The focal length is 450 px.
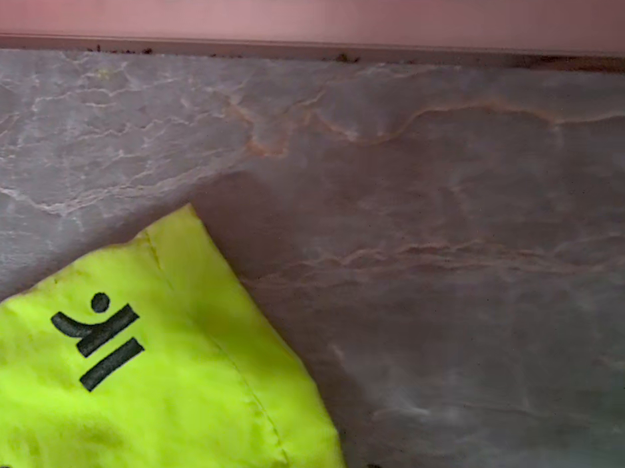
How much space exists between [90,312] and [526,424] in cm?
13.1

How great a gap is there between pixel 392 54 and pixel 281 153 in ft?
0.177

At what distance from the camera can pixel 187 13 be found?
18.5 cm

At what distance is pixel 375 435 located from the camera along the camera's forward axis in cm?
14.4

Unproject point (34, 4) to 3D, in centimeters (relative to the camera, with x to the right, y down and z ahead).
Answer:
(-12.7, -10.1, 18.2)

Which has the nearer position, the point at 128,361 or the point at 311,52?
the point at 128,361

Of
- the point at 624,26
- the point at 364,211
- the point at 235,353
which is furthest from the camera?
the point at 624,26

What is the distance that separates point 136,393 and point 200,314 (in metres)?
0.037

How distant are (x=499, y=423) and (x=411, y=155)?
77 mm

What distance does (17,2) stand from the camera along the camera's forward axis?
7.17 inches

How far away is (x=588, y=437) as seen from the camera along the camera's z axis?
14.6 cm

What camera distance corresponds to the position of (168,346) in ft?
0.447

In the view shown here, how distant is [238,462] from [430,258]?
0.272 ft

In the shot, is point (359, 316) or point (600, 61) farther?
point (600, 61)

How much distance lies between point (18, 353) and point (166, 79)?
0.108 m

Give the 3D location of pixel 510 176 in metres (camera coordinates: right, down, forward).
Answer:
(0.055, -0.016, 0.159)

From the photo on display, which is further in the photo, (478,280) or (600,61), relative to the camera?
(600,61)

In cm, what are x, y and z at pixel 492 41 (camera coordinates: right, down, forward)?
(5.8, -6.2, 18.2)

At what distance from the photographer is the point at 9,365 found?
131mm

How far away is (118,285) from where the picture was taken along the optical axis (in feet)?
0.438

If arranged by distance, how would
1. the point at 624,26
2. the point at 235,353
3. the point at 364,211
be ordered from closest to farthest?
the point at 235,353 → the point at 364,211 → the point at 624,26

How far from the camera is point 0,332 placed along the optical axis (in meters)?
0.131

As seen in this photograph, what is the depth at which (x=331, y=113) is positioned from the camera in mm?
161
